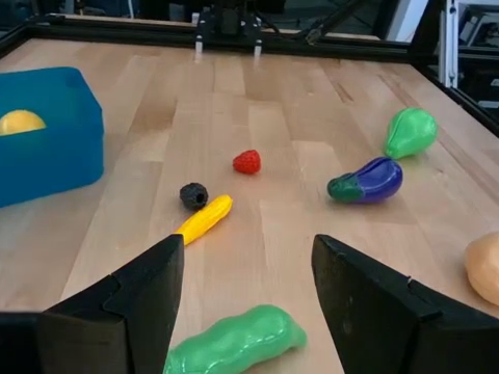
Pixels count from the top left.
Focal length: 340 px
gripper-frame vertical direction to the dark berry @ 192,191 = down
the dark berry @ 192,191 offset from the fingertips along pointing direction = 16.5 cm
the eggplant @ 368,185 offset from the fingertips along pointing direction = 18.0 cm
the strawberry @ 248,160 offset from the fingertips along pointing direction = 21.8 cm
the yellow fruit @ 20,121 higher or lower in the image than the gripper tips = higher
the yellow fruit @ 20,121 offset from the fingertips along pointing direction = 21.3 cm
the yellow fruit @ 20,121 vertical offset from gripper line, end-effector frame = 1.1 cm up
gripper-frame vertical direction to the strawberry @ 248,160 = down
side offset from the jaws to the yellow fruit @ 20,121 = 19.3 cm left
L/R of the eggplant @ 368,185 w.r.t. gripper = right
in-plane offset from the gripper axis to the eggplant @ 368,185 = 12.0 cm right, 4.0 cm down
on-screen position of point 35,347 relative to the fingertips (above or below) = below
